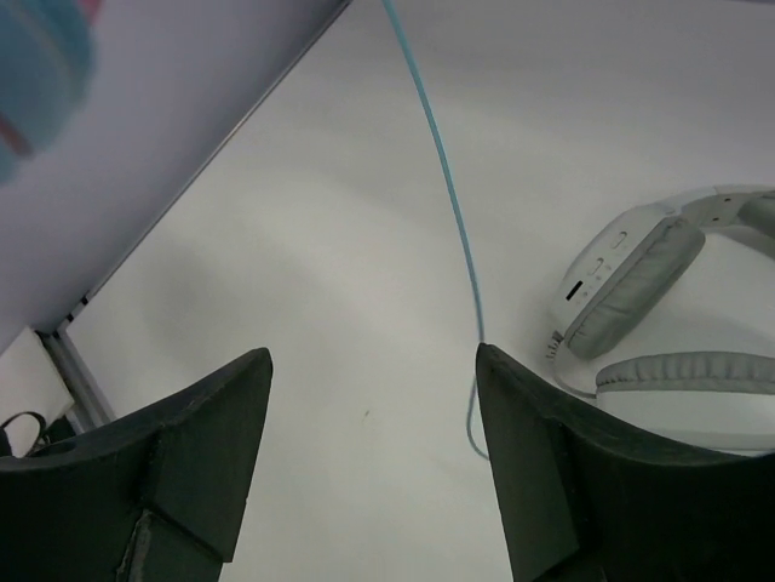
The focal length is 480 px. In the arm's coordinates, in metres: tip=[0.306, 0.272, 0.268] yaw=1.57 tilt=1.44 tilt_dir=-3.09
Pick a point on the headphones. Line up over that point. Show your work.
Headphones: at (642, 254)
Where the gripper would land: (511, 485)
Gap right in the image ≈ 0.110 m
Gap up in the image ≈ 0.106 m
Image right, in the arm's axes = (cos(yaw), sin(yaw)) = (cos(1.57), sin(1.57)) = (0.001, 1.000)
Image up, in the arm's axes = (-sin(yaw), cos(yaw)) = (-1.000, 0.001)
Move = gap right × image right + gap up × image up = 0.110 × (0.001, 1.000) + 0.106 × (-1.000, 0.001) = (-0.106, 0.110) m
New position = tip + move = (0.306, 0.272) + (-0.106, 0.110) = (0.200, 0.382) m
Distance to move = √((-0.106)² + 0.110²) = 0.153 m
Lined up before moving (within 0.02 m)? 0.153 ≥ 0.02, so no
